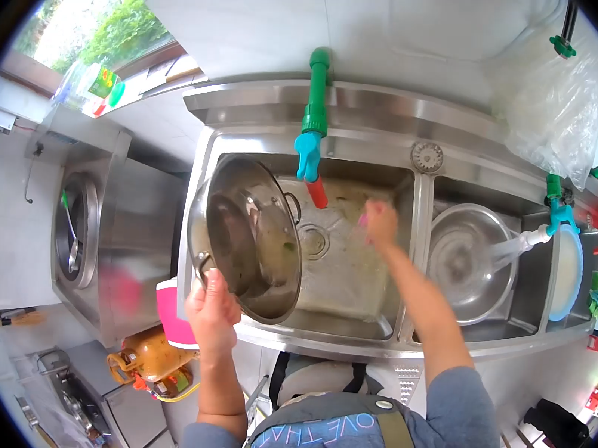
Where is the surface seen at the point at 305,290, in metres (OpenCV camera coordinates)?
(0.020, 0.210, 0.705)

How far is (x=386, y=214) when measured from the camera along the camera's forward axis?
42.8 cm

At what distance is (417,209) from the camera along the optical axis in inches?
18.65

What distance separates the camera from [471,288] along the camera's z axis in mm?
572

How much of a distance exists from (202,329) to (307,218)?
0.519m

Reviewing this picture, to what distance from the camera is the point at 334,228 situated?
27.46 inches

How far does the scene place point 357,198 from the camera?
68.8 cm

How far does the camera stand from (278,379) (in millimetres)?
499

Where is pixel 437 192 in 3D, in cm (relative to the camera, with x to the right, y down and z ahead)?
(43.5, -10.1, 62.1)

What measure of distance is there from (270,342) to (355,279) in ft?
1.027

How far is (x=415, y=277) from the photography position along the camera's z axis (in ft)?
1.185

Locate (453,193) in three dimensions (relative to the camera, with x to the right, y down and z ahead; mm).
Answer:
(482, -99, 597)

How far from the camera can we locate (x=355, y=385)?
37.7cm

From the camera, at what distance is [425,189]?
1.543 feet

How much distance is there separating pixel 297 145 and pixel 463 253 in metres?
0.654
